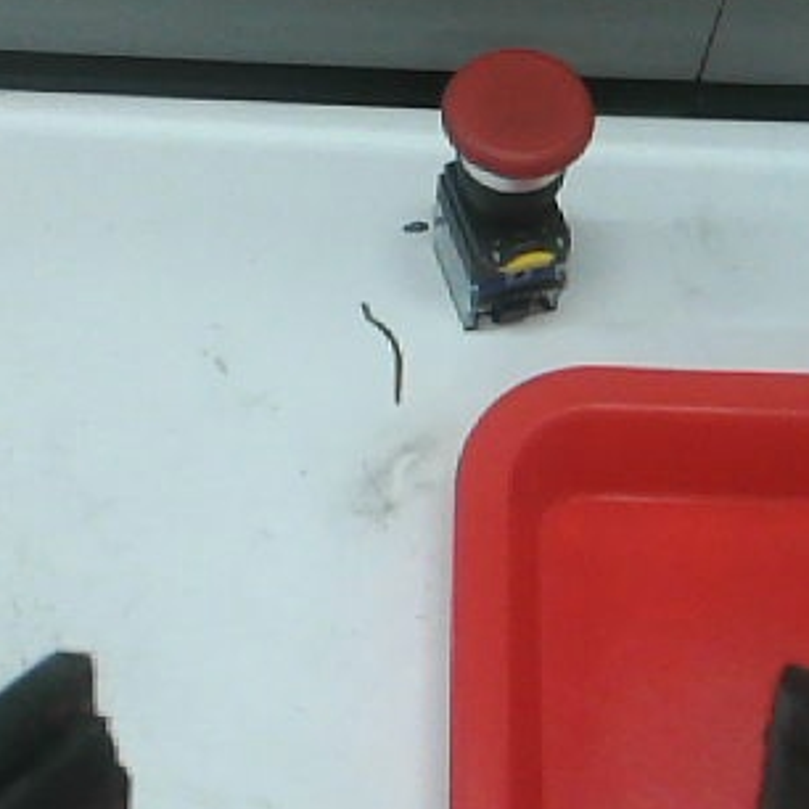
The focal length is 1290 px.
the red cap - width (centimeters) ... 3.7
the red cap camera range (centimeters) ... 31.9
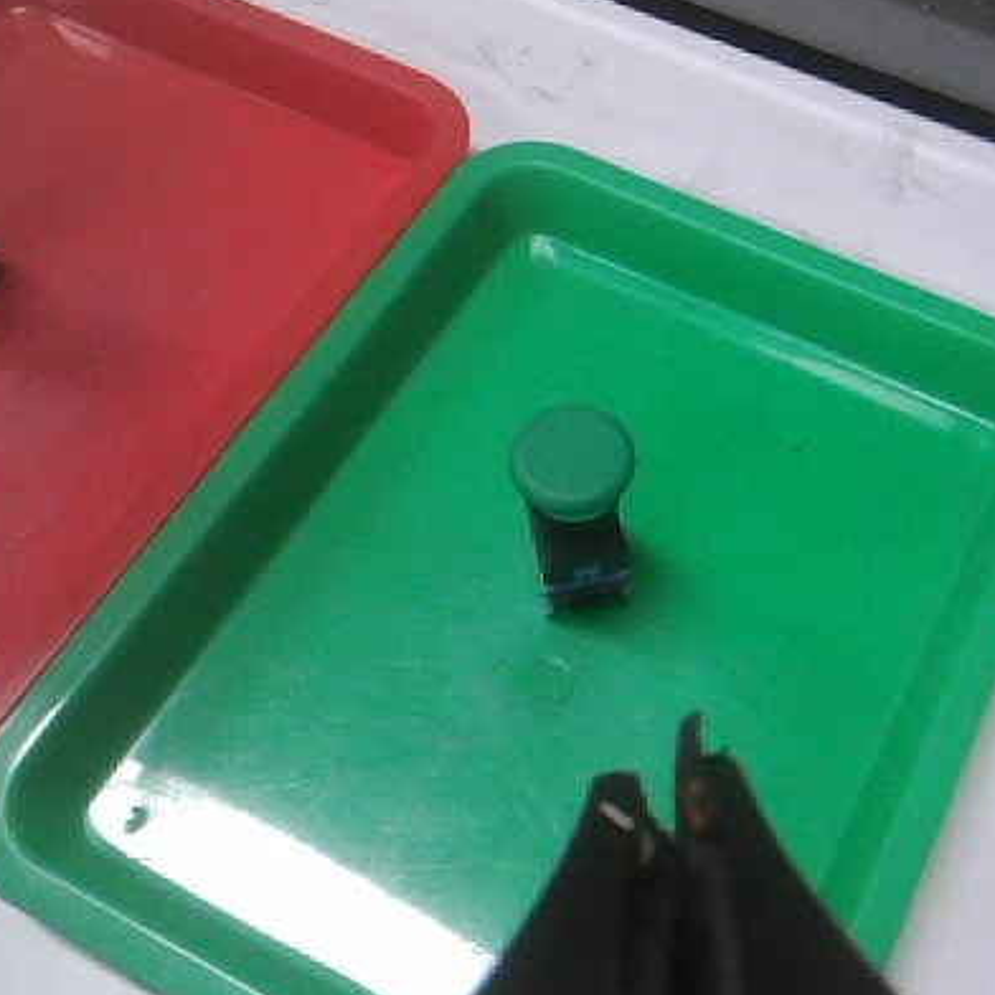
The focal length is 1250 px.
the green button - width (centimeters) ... 3.6
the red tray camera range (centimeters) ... 51.8
